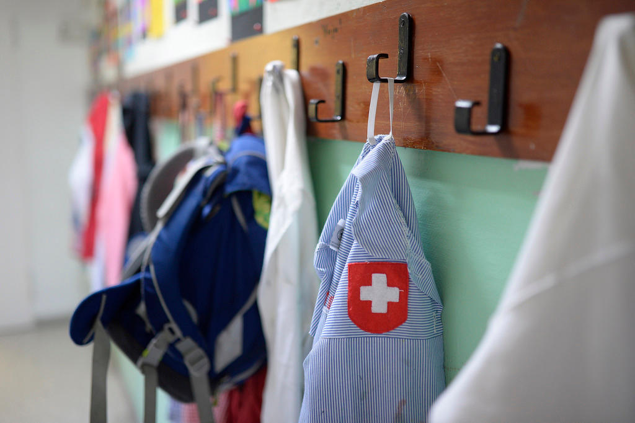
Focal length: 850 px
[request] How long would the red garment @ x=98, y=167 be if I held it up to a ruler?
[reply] about 48 cm
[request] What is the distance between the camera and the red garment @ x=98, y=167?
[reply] about 241 cm
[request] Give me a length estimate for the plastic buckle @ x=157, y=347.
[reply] about 8 cm
